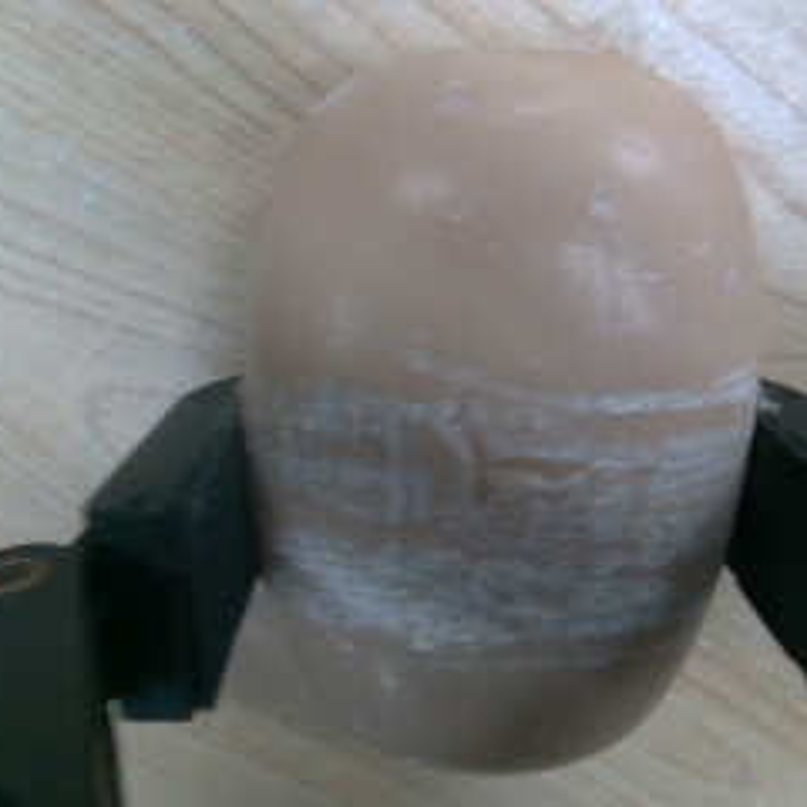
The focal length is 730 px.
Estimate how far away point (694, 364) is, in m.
0.070
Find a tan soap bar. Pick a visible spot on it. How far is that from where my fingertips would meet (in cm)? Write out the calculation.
Where the fingertips would meet: pixel (503, 445), depth ≈ 11.2 cm
Tan soap bar: pixel (506, 395), depth ≈ 6.7 cm
Forward = object depth - fingertip depth = 6.7 - 11.2 = -4.5 cm
Right of the fingertips ≈ -0.3 cm
Down from the fingertips ≈ -0.7 cm
Straight-line distance = √(forward² + right² + down²) = √((-4.5)² + (-0.3)² + (-0.7)²) = 4.6 cm
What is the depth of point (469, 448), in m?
0.069
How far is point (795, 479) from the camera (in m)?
0.075
